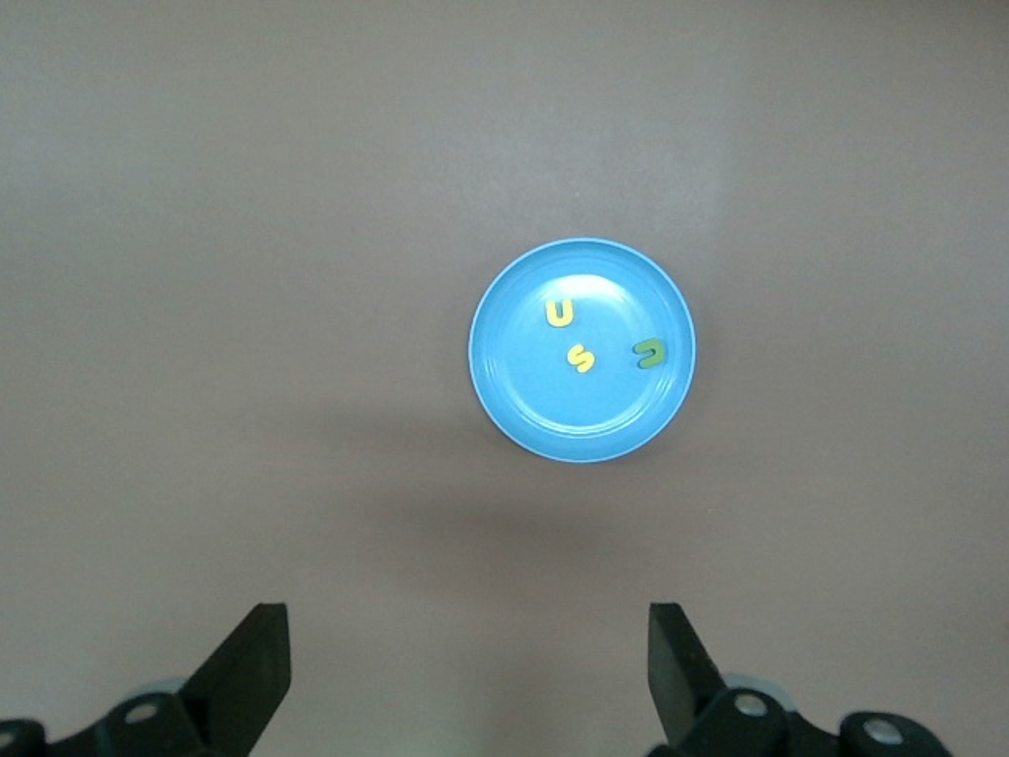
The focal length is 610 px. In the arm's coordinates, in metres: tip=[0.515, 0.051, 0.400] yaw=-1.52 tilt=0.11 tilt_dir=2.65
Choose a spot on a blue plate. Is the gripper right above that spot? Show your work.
Blue plate: pixel (584, 346)
Going straight down, the gripper lands at: (522, 374)
Error right in the image ≈ 0.055 m
Error up in the image ≈ 0.025 m
Image right, in the arm's axes = (cos(yaw), sin(yaw)) = (cos(-1.52), sin(-1.52)) = (0.051, -0.999)
Image up, in the arm's axes = (-sin(yaw), cos(yaw)) = (0.999, 0.051)
Move = error right * image right + error up * image up = 0.055 * (0.051, -0.999) + 0.025 * (0.999, 0.051) = (0.028, -0.054) m
Goal = tip + move = (0.515, 0.051) + (0.028, -0.054) = (0.543, -0.003) m
Length of the move = sqrt(0.028^2 + (-0.054)^2) = 0.061 m
Lined up (within 0.02 m)? 0.061 >= 0.02, so no
